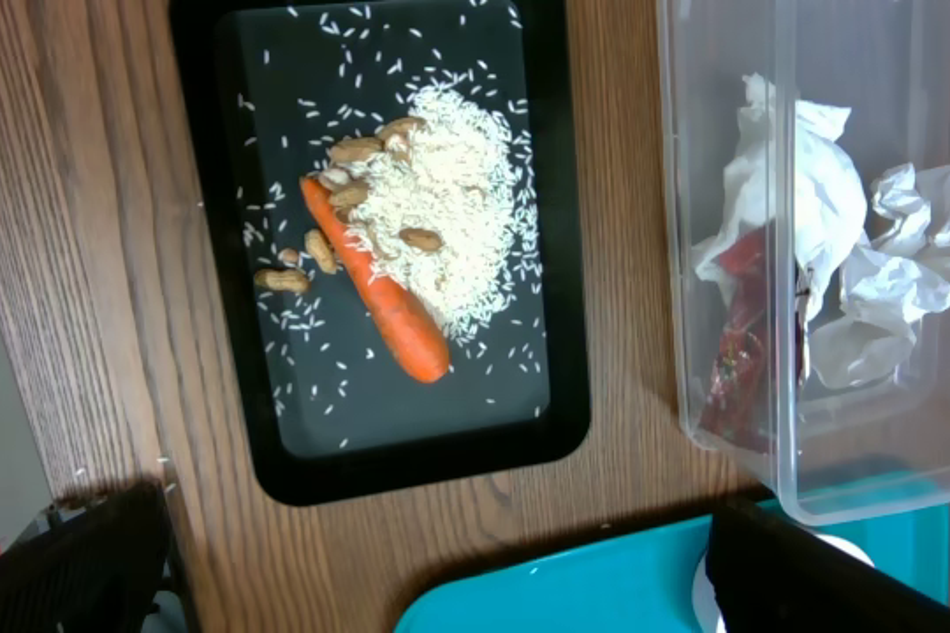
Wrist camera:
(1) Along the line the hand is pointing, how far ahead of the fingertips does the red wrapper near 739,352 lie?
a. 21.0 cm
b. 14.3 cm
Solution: a.
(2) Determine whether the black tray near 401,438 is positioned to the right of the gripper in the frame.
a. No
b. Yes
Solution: a.
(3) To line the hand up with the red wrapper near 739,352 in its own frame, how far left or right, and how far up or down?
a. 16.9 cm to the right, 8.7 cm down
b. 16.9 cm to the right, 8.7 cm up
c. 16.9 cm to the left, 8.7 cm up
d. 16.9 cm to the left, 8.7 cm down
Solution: a.
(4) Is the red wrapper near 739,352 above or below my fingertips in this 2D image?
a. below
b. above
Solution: b.
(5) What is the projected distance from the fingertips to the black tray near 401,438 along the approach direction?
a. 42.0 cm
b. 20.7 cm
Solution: b.
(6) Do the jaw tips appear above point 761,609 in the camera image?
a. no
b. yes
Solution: b.
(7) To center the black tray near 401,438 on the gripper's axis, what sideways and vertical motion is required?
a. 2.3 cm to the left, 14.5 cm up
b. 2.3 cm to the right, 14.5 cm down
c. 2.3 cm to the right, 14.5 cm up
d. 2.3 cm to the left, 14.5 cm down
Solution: d.
